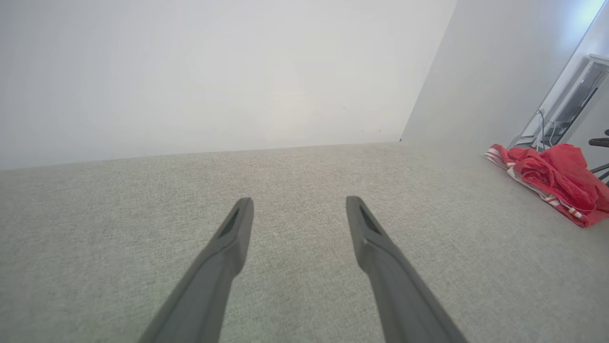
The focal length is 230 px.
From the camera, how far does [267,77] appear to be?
0.444 m

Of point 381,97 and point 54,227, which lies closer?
point 54,227

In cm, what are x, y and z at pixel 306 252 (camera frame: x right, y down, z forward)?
(0.3, 7.0, 18.8)

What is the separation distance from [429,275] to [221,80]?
0.410m

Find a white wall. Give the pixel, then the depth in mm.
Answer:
(190, 72), 381 mm

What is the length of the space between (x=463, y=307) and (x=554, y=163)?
13.61 inches

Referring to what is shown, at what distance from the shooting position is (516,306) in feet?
0.556

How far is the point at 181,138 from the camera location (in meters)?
0.433

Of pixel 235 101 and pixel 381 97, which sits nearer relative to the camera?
pixel 235 101

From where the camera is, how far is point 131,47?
0.329 m

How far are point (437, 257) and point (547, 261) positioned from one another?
12.0cm

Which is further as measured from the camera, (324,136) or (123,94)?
(324,136)

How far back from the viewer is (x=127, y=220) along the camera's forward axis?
0.647 feet

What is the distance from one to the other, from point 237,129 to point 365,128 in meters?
0.352

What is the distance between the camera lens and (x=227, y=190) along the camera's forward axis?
0.787 feet

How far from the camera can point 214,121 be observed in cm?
44.4

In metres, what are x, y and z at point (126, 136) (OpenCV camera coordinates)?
(-0.299, -0.049, 0.388)

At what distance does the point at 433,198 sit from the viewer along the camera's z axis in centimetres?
26.2
